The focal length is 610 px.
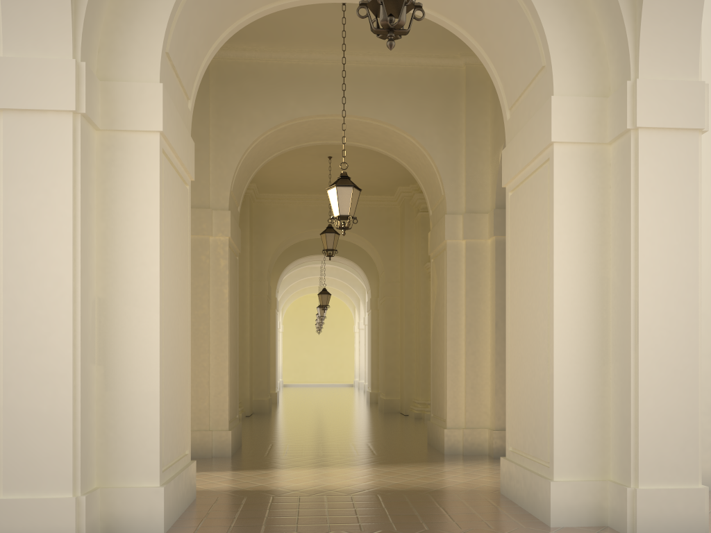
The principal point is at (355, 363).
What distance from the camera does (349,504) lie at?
257 inches

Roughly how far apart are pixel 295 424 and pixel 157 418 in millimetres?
9749

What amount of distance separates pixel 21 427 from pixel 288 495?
2.97 metres

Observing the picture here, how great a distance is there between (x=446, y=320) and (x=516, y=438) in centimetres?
383

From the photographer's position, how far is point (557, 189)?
567 centimetres

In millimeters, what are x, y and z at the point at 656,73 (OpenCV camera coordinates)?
(2635, -2542, 5323)

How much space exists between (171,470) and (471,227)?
21.2 feet

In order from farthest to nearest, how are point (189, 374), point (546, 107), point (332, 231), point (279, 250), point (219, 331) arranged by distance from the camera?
point (279, 250) → point (332, 231) → point (219, 331) → point (189, 374) → point (546, 107)

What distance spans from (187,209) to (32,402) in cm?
274

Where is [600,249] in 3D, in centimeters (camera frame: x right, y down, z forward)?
(229, -107, 570)

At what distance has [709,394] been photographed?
7.24 metres

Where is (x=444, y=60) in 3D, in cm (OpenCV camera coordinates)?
(148, -503, 1010)

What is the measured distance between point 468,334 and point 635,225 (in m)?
4.83

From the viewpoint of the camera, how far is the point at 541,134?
5.88m

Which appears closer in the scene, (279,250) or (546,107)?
(546,107)

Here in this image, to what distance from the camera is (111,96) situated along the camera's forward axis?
5.35 m

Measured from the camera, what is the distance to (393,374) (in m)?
18.6

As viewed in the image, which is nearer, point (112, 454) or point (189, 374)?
point (112, 454)

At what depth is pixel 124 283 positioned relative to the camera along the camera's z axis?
539cm

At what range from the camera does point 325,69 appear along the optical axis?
1001 centimetres

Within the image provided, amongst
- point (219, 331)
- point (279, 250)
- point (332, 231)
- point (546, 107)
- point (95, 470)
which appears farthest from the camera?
point (279, 250)

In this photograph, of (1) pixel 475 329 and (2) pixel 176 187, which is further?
(1) pixel 475 329

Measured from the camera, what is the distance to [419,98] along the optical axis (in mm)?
10125
